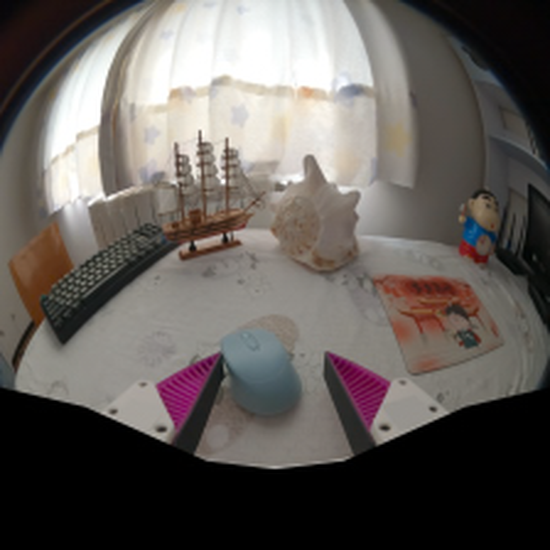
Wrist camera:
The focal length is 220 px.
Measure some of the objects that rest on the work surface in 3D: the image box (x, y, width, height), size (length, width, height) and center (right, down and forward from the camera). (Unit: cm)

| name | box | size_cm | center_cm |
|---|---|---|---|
| light blue computer mouse | [221, 329, 81, 86] | [8.0, 5.6, 4.0] | [-1.5, 8.9, 17.9] |

